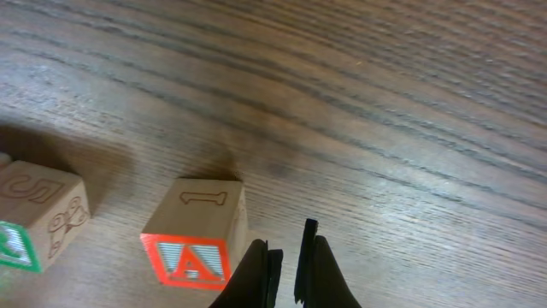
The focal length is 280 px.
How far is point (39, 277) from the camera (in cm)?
17.5
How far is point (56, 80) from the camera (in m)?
0.098
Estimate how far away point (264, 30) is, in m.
0.082
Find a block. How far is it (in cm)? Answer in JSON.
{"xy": [44, 212], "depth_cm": 10.5}
